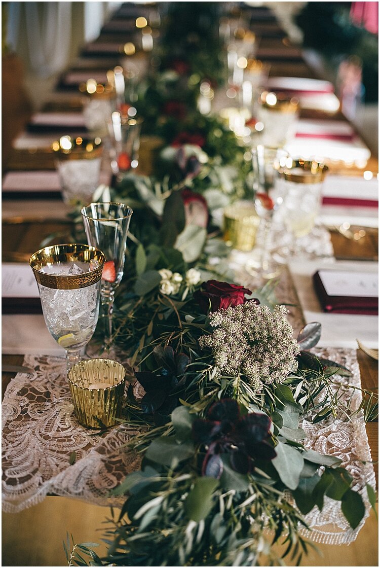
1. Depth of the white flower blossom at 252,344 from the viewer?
I'd estimate 0.880 m.
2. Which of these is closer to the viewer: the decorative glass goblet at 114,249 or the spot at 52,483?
The closer one is the spot at 52,483.
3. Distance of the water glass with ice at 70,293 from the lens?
Approximately 0.895 m.
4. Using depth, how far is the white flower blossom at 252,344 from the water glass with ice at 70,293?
Best guess: 0.204 m.
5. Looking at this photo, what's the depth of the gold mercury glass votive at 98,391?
It's about 0.859 m away.
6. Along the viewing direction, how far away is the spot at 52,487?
Somewhere near 0.831 m.
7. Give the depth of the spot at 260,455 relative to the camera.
It's about 0.791 m away.
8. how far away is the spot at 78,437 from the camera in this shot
It's about 0.880 m away.
